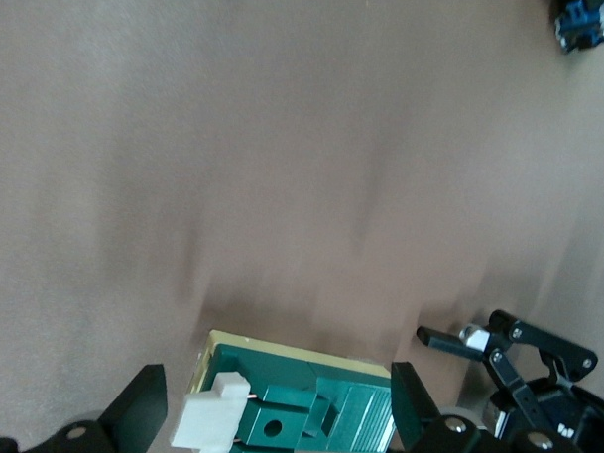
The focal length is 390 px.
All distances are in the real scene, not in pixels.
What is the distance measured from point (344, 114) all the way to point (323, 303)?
10.9cm

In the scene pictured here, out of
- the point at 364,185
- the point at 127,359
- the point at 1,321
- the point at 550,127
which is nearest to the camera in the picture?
the point at 1,321

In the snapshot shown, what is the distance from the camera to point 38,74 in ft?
0.52

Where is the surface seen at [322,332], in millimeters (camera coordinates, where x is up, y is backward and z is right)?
(-64, -230, 12)

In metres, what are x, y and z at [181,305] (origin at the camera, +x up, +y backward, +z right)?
(-0.041, -0.196, -0.061)

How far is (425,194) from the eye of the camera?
240 mm

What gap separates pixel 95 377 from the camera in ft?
0.61

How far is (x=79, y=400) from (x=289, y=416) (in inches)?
4.06

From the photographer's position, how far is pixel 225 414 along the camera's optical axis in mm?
161

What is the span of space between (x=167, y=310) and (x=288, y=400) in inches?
2.94

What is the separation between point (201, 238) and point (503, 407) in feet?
0.72

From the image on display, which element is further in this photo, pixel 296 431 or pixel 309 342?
pixel 309 342

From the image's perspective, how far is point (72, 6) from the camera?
0.518 ft

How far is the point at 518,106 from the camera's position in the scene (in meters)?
0.26

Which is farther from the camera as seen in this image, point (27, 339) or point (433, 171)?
point (433, 171)

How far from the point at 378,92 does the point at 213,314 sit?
15.2 centimetres

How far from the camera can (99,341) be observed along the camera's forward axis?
18.4 centimetres

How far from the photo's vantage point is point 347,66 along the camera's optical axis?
8.13 inches

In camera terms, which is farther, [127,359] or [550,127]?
[550,127]

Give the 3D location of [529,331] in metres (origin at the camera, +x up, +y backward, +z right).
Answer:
(-0.065, -0.235, 0.141)

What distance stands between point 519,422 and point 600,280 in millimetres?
164

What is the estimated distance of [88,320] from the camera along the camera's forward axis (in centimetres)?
18.1

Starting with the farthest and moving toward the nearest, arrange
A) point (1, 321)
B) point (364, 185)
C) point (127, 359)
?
point (364, 185)
point (127, 359)
point (1, 321)
